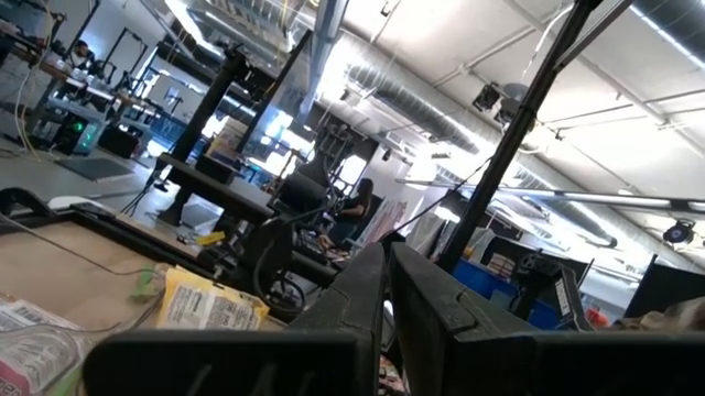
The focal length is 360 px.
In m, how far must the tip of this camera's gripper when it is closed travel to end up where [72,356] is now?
0.364

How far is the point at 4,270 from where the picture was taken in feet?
1.421

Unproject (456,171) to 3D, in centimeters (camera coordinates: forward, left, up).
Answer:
(530.8, -150.4, 45.3)

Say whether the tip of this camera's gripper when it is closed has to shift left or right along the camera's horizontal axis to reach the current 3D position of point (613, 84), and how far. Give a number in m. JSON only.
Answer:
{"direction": "right", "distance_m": 2.119}

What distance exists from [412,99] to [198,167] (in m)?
3.867

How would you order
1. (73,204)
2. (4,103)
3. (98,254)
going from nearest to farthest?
(98,254) → (73,204) → (4,103)

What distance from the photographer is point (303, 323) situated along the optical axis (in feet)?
0.200

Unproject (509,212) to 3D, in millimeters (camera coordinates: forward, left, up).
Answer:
(5325, -2305, -171)

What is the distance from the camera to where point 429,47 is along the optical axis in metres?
3.944

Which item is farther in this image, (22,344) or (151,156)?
(151,156)

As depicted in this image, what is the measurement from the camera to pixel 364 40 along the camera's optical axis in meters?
4.463

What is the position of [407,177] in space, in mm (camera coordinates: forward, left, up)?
(5326, -766, 355)

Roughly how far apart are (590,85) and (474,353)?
12.644ft

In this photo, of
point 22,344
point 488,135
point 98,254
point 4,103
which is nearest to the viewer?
point 22,344

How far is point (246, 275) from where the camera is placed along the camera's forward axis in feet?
1.666

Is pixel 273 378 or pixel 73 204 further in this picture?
pixel 73 204

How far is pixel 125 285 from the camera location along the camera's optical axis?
1.797 ft

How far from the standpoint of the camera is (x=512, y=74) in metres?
3.564

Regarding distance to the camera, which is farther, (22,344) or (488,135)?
(488,135)

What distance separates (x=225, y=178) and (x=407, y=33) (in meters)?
3.417

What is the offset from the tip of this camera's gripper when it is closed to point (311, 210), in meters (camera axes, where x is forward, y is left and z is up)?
(0.450, 0.080, 0.005)

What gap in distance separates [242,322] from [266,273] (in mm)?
133

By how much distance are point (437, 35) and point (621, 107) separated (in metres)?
1.831

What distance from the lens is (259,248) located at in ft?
1.631

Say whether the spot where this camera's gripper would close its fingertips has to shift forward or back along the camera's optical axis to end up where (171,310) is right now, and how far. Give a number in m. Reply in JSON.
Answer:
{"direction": "forward", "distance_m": 0.245}

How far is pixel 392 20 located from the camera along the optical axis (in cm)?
382.9

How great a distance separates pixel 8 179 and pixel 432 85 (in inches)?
171.79
